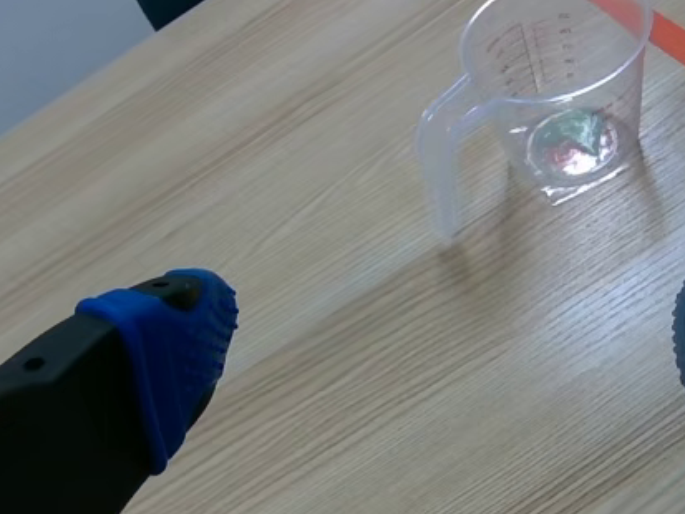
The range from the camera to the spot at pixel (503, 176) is 38.6 cm.
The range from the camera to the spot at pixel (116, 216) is 51.3 cm.
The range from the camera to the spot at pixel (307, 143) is 47.0 cm.
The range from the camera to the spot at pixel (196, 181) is 49.6 cm.
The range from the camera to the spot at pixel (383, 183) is 42.1 cm.
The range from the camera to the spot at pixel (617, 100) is 30.2 cm.
